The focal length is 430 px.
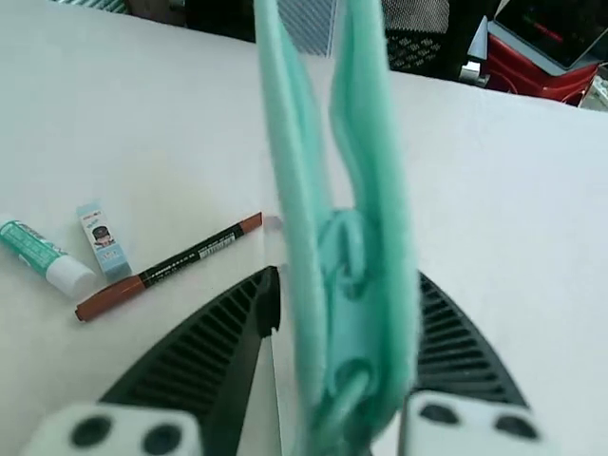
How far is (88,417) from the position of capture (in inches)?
2.93

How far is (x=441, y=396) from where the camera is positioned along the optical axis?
0.081m

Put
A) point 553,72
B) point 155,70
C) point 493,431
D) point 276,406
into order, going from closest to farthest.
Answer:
point 493,431 → point 276,406 → point 155,70 → point 553,72

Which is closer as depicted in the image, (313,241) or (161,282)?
(313,241)

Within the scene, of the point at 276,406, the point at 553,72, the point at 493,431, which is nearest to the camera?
the point at 493,431

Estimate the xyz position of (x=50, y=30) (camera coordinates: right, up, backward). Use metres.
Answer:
(-0.317, 0.238, -0.516)

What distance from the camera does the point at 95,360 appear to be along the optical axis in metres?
0.263

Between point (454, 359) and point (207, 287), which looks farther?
point (207, 287)

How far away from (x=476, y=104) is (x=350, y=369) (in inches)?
18.53

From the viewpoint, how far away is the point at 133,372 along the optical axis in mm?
88

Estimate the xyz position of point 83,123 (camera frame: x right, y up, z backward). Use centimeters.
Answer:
(-21.9, 10.0, -40.9)

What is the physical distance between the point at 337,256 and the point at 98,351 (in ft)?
0.761

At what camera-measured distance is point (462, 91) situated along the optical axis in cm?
51.2

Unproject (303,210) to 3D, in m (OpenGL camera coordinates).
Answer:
(-0.002, 0.004, -0.094)

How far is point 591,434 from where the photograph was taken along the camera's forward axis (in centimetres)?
26.2

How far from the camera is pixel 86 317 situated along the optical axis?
0.270 metres

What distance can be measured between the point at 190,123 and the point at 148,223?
13.2 cm

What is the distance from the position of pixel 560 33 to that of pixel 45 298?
4.462 feet

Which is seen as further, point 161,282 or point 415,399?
point 161,282

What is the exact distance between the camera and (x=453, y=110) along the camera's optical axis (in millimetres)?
484

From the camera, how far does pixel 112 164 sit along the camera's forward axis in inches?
14.83

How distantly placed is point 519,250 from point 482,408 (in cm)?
31.2

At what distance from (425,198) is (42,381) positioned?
0.316 metres
